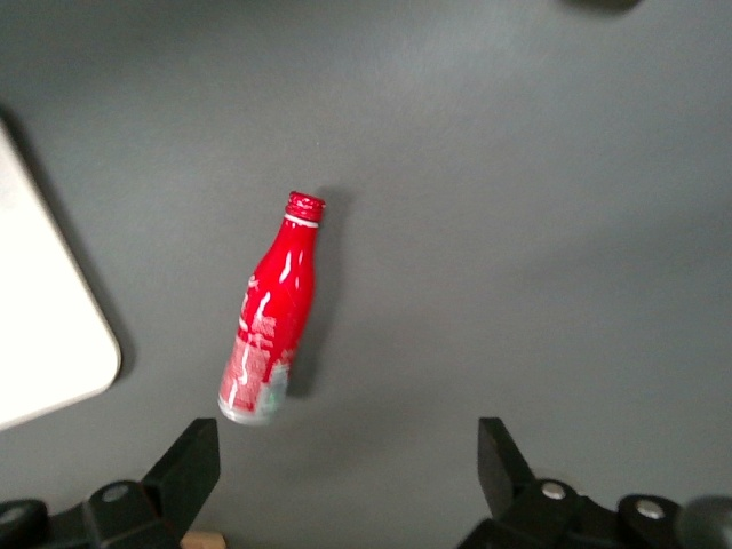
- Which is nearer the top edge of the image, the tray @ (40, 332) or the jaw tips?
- The tray @ (40, 332) is closer to the top edge than the jaw tips.
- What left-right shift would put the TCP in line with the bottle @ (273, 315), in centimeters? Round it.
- 6cm to the left.
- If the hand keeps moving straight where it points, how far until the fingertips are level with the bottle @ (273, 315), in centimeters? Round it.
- Approximately 17cm.
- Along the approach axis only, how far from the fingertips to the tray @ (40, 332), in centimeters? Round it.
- Still 22cm.
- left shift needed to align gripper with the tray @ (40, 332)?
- Yes.
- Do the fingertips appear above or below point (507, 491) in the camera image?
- The fingertips appear above point (507, 491) in the camera image.
